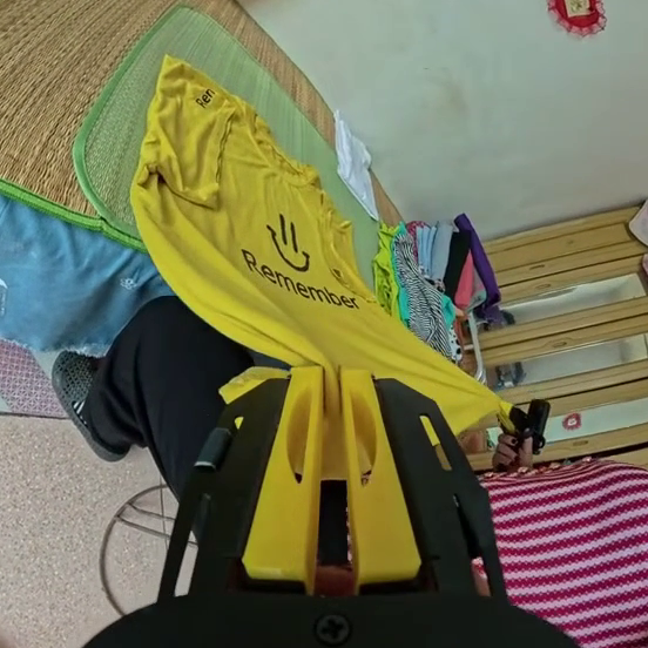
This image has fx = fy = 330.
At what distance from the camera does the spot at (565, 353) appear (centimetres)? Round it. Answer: Seen from the camera, the spot at (565, 353) lies at a depth of 201 cm.
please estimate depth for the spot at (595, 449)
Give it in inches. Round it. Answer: The spot at (595, 449) is at a depth of 63 in.
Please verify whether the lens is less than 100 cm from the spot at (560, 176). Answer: nope
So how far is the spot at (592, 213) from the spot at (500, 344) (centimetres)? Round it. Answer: The spot at (592, 213) and the spot at (500, 344) sit about 144 cm from each other.
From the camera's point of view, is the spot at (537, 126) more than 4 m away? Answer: nope
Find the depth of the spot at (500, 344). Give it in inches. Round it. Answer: The spot at (500, 344) appears at a camera distance of 89 in.
